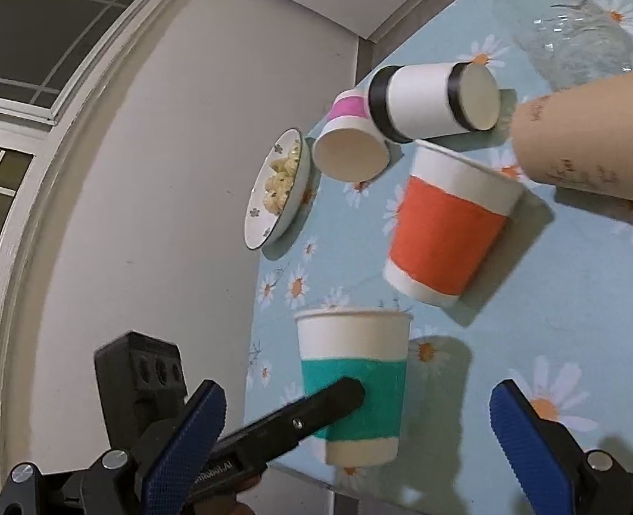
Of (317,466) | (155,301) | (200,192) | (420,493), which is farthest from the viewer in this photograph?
(200,192)

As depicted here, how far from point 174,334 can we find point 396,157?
2.108 feet

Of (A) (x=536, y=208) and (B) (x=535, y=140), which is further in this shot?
(A) (x=536, y=208)

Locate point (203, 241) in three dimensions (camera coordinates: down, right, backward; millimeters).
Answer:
(-43, -280, -879)

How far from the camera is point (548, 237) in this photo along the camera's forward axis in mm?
189

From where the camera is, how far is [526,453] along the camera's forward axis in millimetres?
75

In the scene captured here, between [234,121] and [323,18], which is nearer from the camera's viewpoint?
[234,121]

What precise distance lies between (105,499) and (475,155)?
11.66 inches

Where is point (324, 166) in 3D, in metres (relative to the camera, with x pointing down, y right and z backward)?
(-0.096, 0.008, -0.378)

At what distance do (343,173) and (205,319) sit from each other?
573 millimetres

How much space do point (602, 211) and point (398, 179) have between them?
20.7 centimetres

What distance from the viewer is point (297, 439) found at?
0.557 ft

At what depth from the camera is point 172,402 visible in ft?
0.694

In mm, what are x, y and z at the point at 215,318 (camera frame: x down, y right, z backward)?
(139, -241, -835)

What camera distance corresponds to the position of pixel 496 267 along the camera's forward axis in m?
0.219

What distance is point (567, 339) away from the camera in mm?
160

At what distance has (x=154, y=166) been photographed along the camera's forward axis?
0.863m

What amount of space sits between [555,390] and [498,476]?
0.064 meters

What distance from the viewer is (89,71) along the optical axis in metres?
0.814

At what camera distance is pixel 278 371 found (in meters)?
0.467

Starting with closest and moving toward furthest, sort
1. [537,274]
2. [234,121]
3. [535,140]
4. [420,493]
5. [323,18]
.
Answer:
[535,140] < [537,274] < [420,493] < [234,121] < [323,18]

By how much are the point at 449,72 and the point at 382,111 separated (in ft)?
0.230
